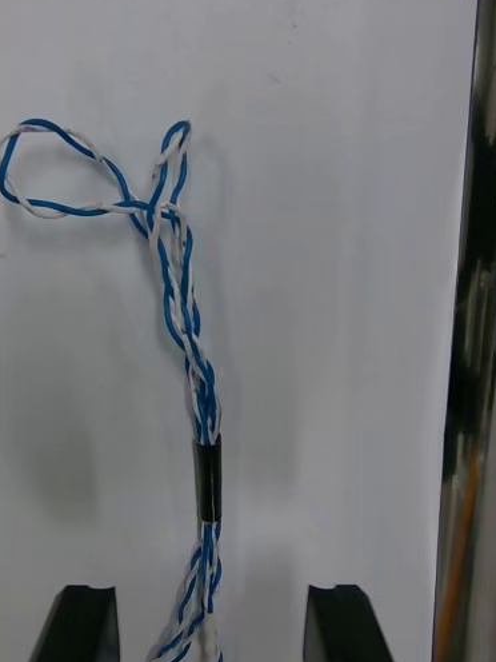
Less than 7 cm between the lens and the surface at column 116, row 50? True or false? false
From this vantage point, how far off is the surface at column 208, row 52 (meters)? 0.099 m
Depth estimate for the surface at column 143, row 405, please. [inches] 4.5 in
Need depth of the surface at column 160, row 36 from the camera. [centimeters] 9.7 cm
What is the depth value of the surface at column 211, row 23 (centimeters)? 9.7 cm
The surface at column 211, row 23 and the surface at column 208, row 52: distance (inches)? 0.2 in
